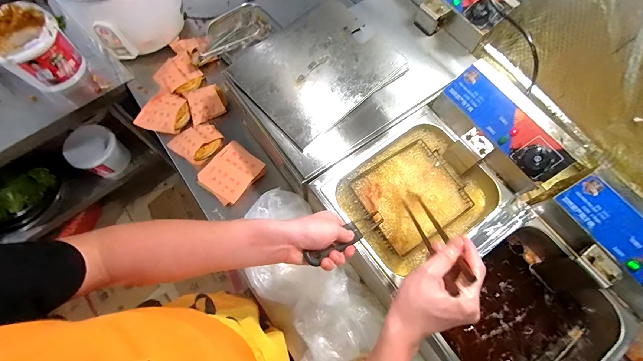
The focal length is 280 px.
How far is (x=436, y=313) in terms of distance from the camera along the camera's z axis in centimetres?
31.7

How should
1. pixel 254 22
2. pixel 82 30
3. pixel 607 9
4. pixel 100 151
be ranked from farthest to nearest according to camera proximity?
pixel 100 151 → pixel 254 22 → pixel 82 30 → pixel 607 9

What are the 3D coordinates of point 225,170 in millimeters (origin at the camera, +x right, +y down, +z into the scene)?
(-247, -25, 730)

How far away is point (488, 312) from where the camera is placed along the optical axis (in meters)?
0.57

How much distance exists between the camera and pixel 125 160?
3.812 ft

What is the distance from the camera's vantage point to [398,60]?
0.64m

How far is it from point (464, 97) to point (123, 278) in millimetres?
646

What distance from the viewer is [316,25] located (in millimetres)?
656

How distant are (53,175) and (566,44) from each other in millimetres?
1561

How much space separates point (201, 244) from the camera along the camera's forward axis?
0.37m

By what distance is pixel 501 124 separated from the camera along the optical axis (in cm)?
54.8

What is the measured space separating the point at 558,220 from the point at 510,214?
8.4 cm

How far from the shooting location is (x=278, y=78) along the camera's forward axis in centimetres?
62.0

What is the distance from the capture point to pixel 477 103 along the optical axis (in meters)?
0.56

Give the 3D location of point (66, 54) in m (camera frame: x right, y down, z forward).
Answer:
(-0.668, -0.330, 0.745)

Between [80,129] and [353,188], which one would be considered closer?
[353,188]

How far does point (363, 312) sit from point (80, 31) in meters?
1.00

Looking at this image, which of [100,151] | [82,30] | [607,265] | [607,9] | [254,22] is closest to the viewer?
[607,265]

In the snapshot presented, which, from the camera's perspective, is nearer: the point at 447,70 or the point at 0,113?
the point at 447,70

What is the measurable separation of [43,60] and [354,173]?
2.674 ft

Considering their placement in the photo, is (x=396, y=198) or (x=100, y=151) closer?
(x=396, y=198)

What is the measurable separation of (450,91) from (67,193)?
51.38 inches

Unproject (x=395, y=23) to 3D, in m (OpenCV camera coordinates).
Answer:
(0.185, -0.394, 0.710)
